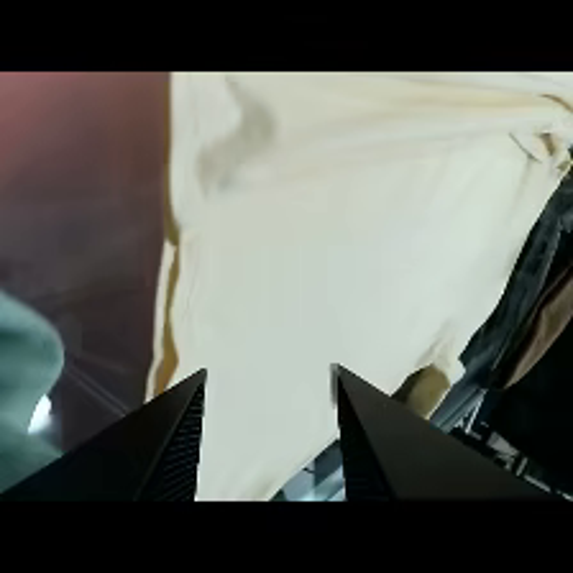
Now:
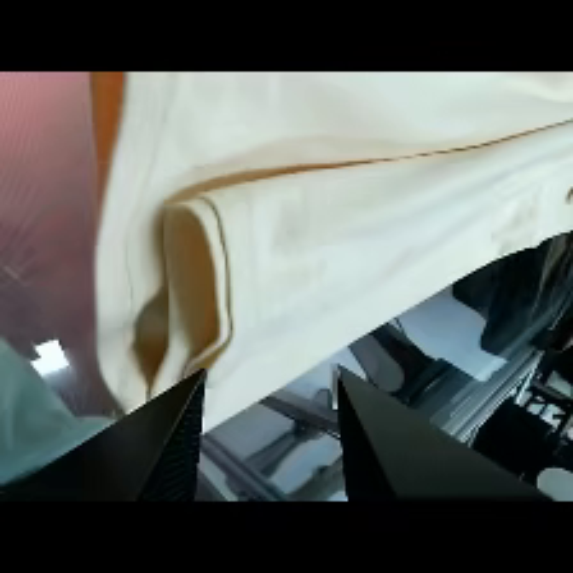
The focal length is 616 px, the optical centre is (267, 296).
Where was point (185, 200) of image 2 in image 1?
moved
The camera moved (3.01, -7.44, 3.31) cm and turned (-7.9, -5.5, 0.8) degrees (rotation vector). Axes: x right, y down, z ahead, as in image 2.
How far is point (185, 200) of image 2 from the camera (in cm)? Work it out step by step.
In image 1: it moved, so can't triangulate
Depth by eye ~ 18.6 cm
